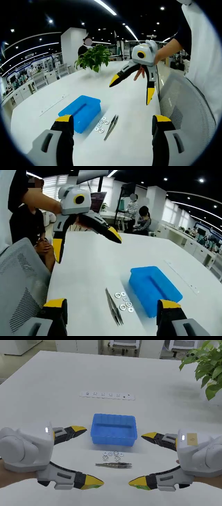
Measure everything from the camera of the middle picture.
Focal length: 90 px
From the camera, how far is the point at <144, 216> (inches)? I'd say 79.2 in.
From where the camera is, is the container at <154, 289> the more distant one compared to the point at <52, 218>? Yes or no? No.
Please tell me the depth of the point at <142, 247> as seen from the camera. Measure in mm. Close to 605 mm.
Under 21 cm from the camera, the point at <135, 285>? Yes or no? No.
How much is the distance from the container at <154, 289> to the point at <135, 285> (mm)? They're about 84 mm apart.
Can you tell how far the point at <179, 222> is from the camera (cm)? Approximately 476.5 cm.
